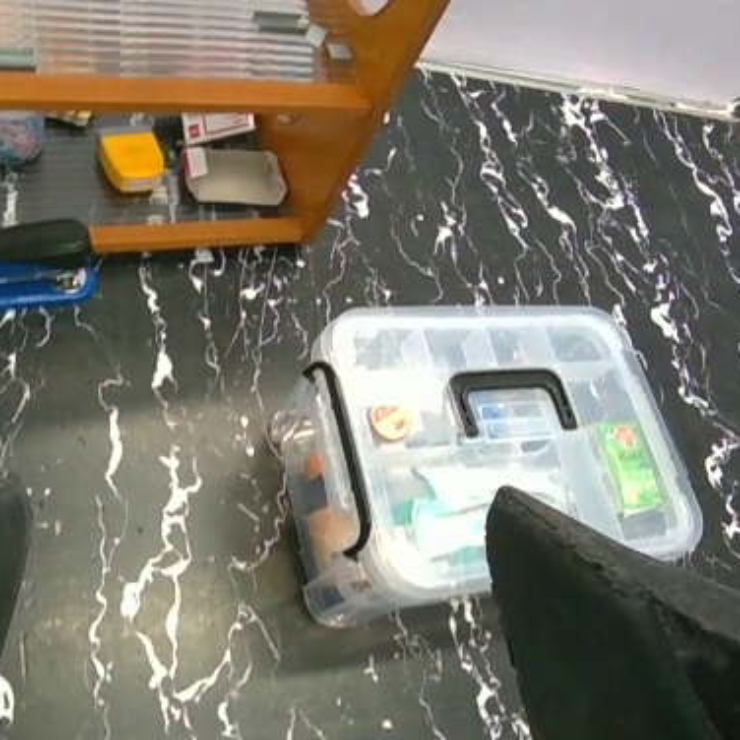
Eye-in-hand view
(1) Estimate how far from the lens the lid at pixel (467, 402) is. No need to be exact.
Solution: 44 cm
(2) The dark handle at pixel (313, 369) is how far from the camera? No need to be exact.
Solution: 44 cm
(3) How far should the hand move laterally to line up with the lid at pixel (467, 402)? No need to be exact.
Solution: Right by 12 cm
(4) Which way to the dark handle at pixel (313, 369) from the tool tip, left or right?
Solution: Right
